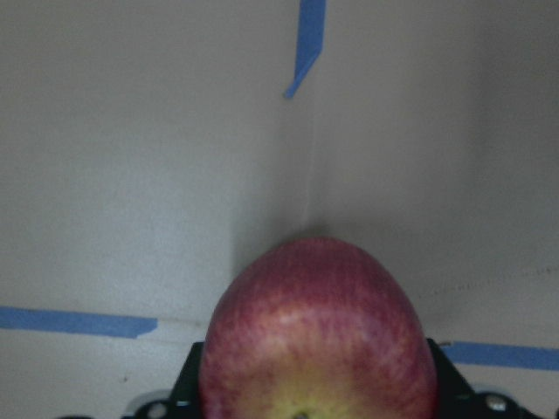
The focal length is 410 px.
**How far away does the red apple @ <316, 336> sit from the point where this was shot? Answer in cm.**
12.0 centimetres

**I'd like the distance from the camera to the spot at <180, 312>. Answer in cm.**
17.3 centimetres

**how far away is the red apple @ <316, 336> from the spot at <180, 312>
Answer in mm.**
75 millimetres

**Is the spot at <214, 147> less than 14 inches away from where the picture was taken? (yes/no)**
yes

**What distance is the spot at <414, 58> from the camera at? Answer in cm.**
15.5 centimetres

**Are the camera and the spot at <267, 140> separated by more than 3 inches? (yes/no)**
yes

